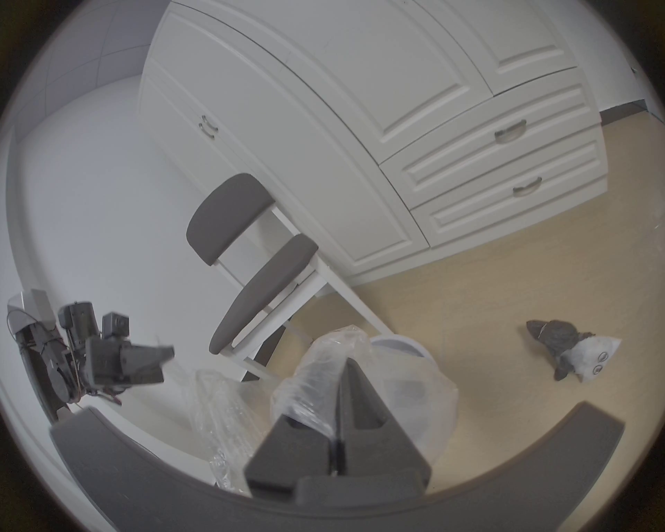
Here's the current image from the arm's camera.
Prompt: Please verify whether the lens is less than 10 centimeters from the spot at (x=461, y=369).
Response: nope

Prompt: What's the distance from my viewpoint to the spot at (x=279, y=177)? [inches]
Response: Around 25.5 inches.

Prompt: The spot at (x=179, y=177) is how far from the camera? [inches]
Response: Somewhere near 31.1 inches.

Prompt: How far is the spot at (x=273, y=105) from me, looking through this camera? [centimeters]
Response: Estimated at 44.8 centimeters.

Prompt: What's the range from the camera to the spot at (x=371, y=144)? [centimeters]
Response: Close to 46.8 centimeters.

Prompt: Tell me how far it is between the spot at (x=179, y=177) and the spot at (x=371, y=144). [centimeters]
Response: Looks like 108.5 centimeters.

